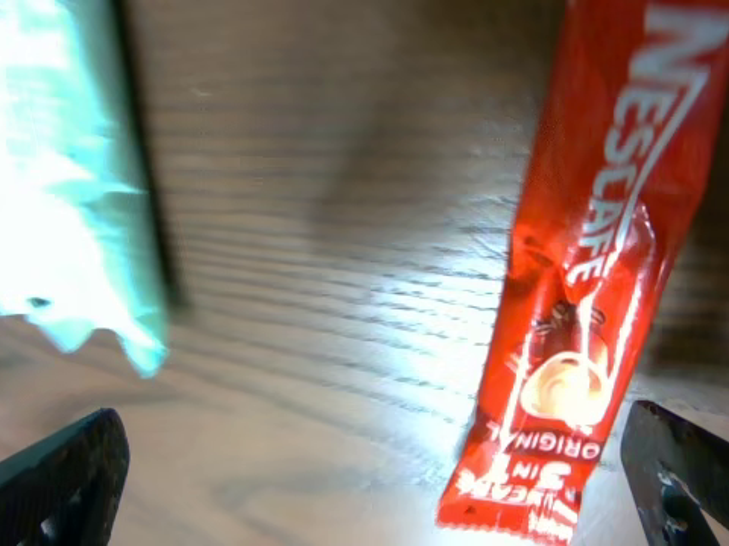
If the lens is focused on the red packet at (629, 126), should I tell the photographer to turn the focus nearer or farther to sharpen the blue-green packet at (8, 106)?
farther
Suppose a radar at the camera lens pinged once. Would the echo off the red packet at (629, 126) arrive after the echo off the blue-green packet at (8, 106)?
no
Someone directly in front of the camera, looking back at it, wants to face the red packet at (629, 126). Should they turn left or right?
left
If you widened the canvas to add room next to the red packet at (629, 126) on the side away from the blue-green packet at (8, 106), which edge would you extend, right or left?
right
